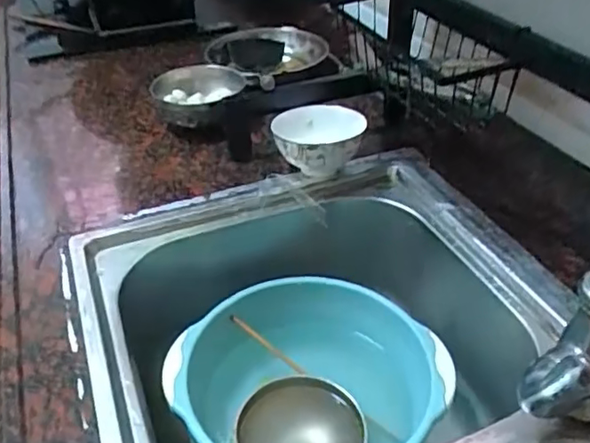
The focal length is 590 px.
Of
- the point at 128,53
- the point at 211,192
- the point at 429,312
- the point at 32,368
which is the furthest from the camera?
the point at 128,53

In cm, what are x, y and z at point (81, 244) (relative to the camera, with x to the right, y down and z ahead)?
(-25.0, 2.6, 68.7)

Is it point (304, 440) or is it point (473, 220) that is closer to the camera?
point (304, 440)

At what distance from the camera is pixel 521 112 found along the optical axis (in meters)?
0.67

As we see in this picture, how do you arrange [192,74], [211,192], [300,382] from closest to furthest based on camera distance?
[300,382], [211,192], [192,74]

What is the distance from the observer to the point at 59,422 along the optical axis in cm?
49.3

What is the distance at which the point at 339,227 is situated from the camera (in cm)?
78.1

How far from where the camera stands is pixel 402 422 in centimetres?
74.1

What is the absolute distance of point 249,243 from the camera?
2.499ft

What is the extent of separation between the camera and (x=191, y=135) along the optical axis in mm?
904

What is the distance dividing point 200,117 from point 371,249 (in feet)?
1.04

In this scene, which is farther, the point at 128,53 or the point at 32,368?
the point at 128,53

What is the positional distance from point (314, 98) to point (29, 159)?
43.3 cm

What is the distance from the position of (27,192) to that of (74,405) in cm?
40.0

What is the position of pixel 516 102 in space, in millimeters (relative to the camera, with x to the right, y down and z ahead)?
(246, -131, 651)

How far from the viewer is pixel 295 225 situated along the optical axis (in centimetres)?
76.2

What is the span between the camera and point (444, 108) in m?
0.62

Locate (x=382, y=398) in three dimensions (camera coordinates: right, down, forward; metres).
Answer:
(0.111, 0.226, 0.748)

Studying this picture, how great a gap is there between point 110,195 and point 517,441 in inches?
22.89

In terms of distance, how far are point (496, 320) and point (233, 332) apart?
1.203ft

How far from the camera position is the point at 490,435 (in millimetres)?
481

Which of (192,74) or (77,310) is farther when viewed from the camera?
(192,74)

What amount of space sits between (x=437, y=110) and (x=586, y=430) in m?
0.34
